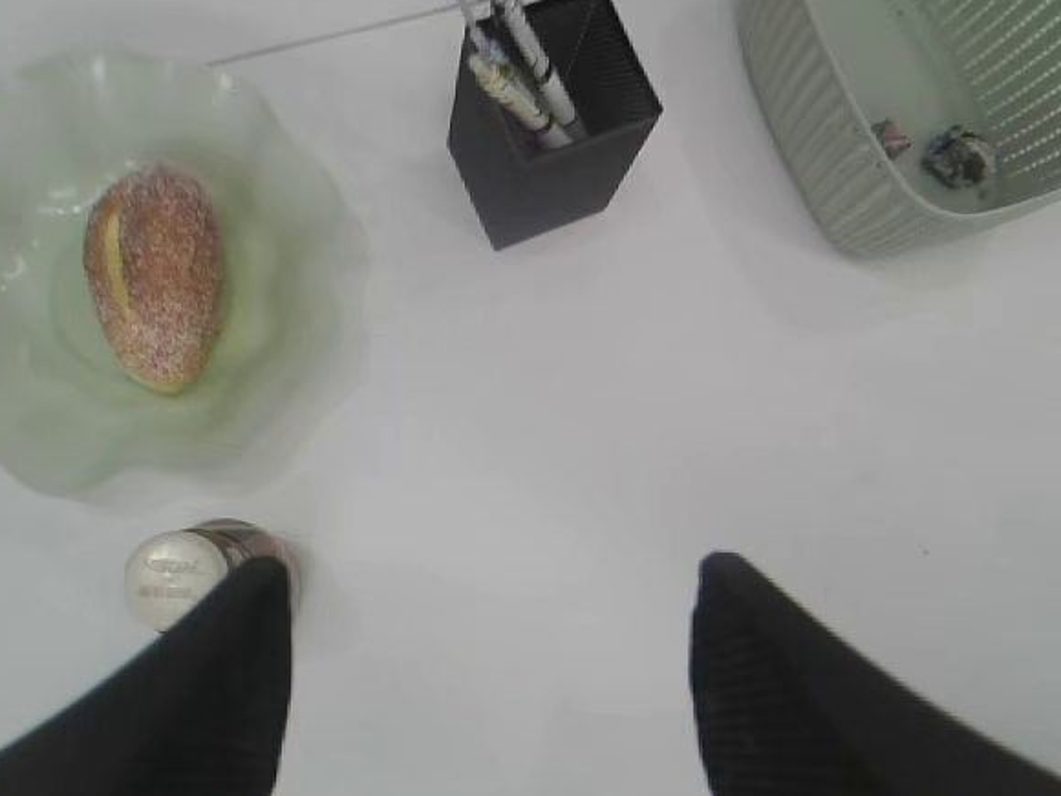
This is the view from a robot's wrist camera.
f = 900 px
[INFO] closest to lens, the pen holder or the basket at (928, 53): pen holder
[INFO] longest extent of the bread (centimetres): 10.9
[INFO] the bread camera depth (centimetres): 42.3
